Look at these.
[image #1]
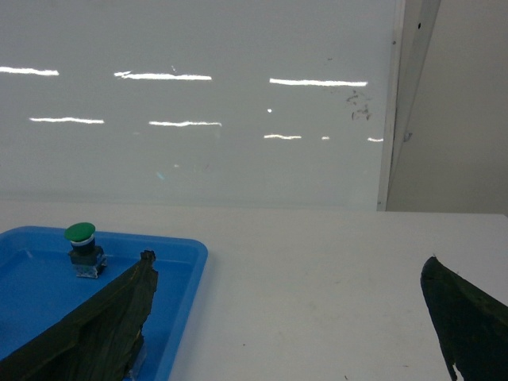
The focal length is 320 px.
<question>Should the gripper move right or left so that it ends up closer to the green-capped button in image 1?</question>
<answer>Left</answer>
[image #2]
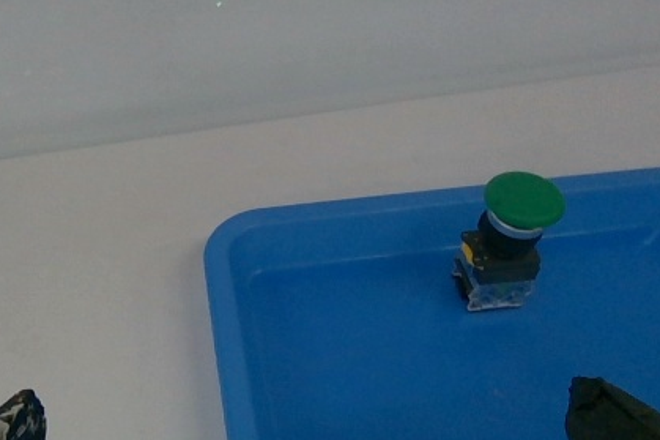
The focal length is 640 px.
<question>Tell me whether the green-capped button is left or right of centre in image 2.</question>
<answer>Right</answer>
